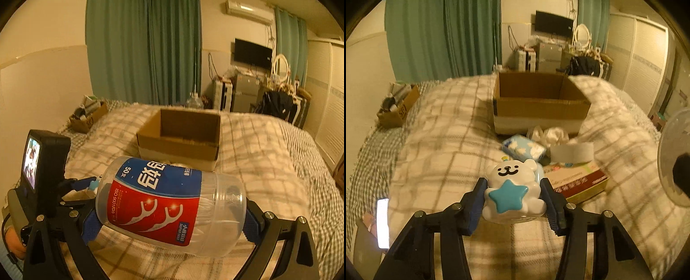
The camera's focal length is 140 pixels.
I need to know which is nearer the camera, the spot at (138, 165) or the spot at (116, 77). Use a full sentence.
Comparing the spot at (138, 165) with the spot at (116, 77), the nearer to the camera is the spot at (138, 165).
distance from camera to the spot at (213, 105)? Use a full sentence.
The camera sees the spot at (213, 105) at a depth of 208.6cm.
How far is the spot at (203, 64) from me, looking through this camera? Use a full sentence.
The image puts the spot at (203, 64) at a depth of 210.3cm.
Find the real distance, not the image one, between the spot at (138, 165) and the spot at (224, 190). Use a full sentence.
The distance separating the spot at (138, 165) and the spot at (224, 190) is roughly 5.9cm.
